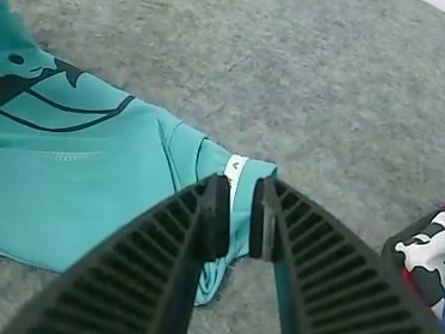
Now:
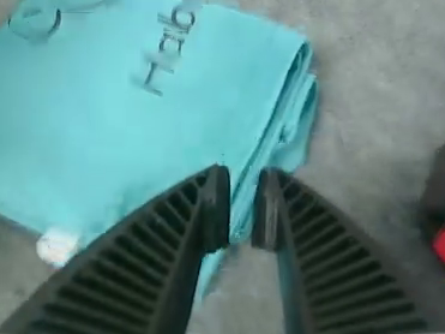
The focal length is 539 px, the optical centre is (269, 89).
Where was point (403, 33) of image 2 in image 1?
[347, 146]
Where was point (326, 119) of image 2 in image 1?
hidden
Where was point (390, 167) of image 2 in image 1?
hidden
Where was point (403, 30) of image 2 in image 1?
[347, 144]
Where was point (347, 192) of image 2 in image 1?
hidden
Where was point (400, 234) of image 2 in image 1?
hidden
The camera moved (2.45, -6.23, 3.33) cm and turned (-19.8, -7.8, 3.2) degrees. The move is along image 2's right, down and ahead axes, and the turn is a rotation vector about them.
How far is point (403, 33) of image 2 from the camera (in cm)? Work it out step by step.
Match in image 1: (347, 146)
Lens distortion: small
With the camera's turn undone = (347, 146) rotated by (19.8, 7.8, -3.2) degrees = (425, -51)
Shift in y = -51 - 33 = -84 px
Pixels from centre = -51 - 89 = -140 px
Depth = (focal length · move down - pixels from centre · move ahead) / shift = (539 · (-6.23) - (-140) · 3.33) / (-84) = (-3357.97 - (-466.2)) / (-84) = -2891.77 / (-84) = 34.4 cm
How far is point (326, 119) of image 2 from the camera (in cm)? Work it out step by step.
Match in image 1: hidden, so can't triangulate
Depth ≈ 31.1 cm
